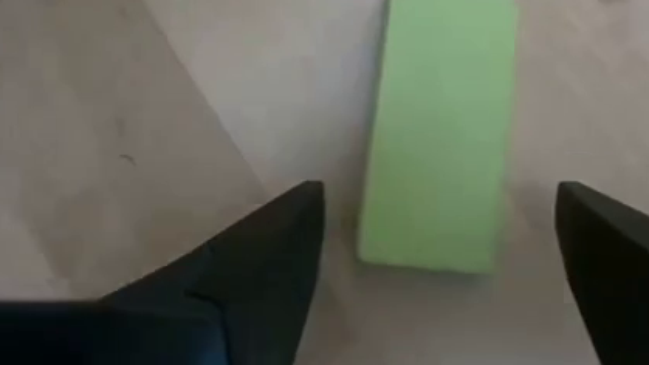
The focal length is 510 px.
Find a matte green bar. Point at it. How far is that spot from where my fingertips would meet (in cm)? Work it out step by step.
Where the fingertips would meet: pixel (441, 198), depth ≈ 10.9 cm
Matte green bar: pixel (440, 228), depth ≈ 10.4 cm
Forward = object depth − fingertip depth = 10.4 − 10.9 = -0.5 cm
Right of the fingertips ≈ -0.1 cm
Down from the fingertips ≈ 0.5 cm
Distance = √(forward² + right² + down²) = √((-0.5)² + (-0.1)² + 0.5²) = 0.7 cm
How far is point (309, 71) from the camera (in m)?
0.121
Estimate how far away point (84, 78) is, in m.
0.117
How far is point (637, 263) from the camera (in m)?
0.076
